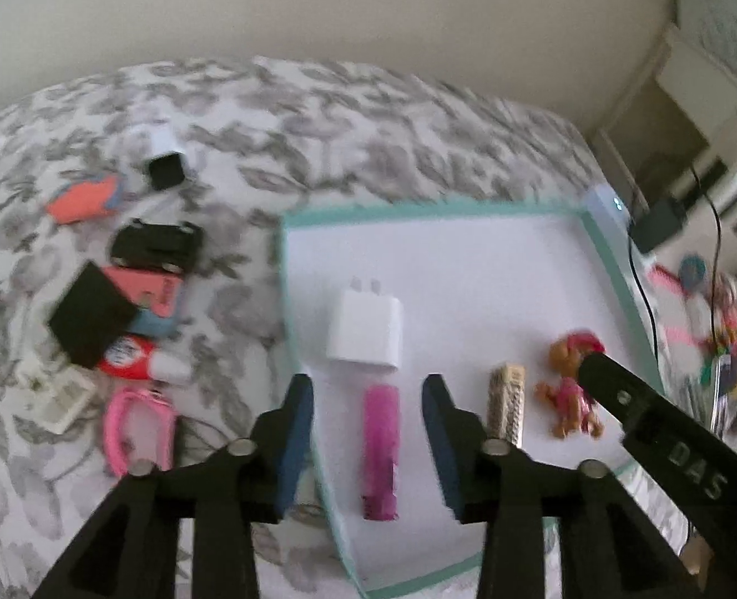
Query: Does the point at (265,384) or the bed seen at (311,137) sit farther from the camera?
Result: bed seen at (311,137)
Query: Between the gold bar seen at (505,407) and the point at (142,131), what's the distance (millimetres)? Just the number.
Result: 389
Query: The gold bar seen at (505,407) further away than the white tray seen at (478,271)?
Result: no
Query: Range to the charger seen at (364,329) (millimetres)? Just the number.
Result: 185
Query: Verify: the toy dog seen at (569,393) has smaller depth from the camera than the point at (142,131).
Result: yes
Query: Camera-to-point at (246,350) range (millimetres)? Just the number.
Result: 195
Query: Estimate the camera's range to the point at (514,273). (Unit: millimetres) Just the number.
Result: 257
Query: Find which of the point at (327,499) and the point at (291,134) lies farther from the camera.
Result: point at (291,134)
